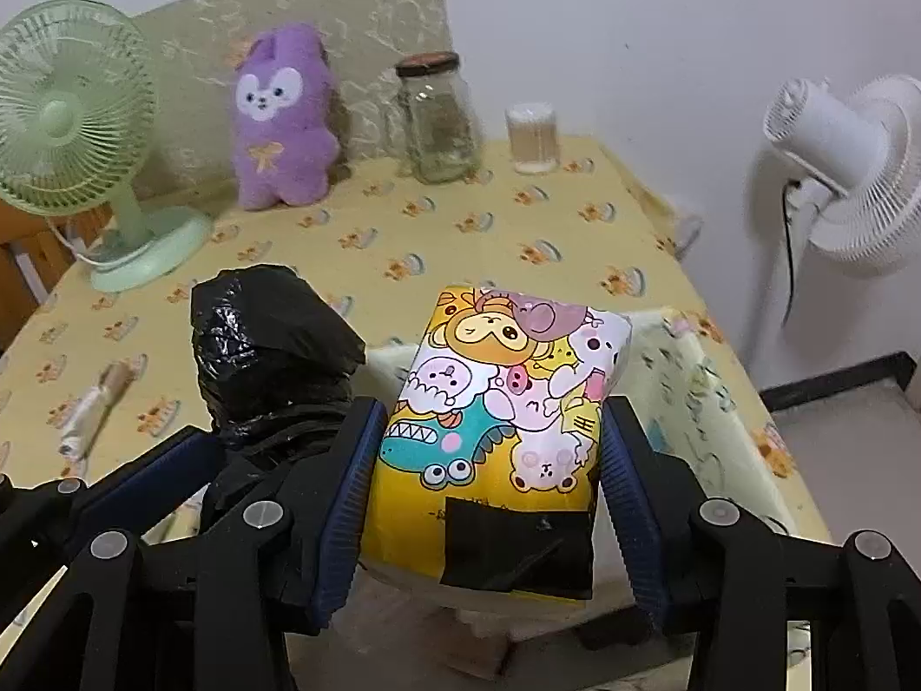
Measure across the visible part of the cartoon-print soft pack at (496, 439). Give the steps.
True size ≈ 4.5 cm
Edges: (391, 416), (595, 461)
Apparent size = √((595 − 391)² + (461 − 416)²) = 209 px
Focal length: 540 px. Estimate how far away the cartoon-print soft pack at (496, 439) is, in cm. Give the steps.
Depth = focal length × true size ÷ apparent size = 540 × 4.5 ÷ 209 = 11.6 cm
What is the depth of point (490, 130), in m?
0.698
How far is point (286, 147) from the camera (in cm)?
57.0
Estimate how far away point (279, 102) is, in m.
0.559
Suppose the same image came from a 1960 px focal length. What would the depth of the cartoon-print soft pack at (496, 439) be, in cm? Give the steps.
Depth = focal length × true size ÷ apparent size = 1960 × 4.5 ÷ 209 = 42.2 cm
